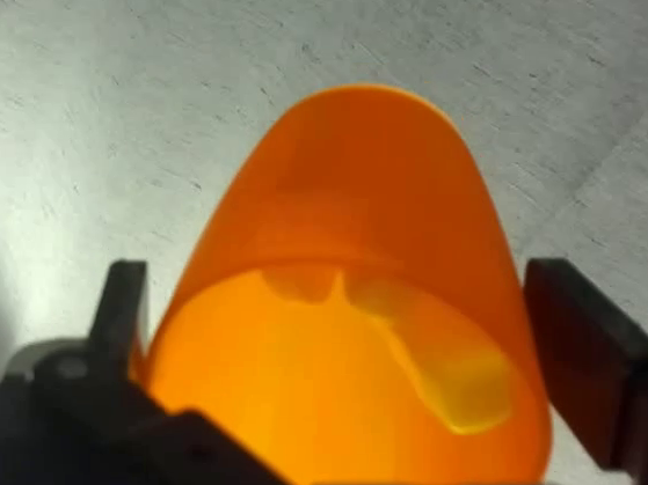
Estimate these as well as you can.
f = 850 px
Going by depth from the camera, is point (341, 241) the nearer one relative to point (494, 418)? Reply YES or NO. YES
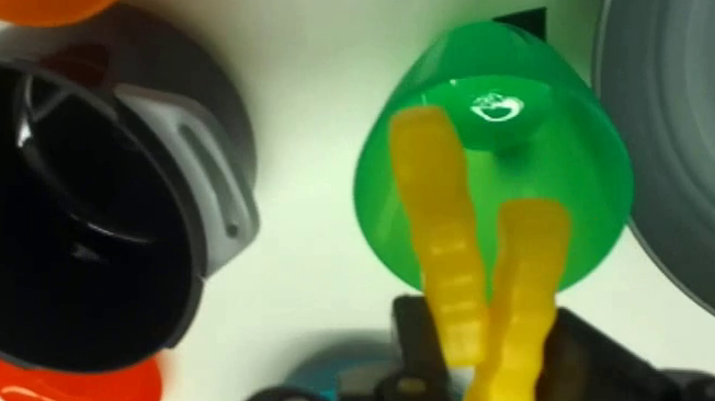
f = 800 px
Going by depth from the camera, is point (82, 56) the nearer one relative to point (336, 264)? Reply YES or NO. YES
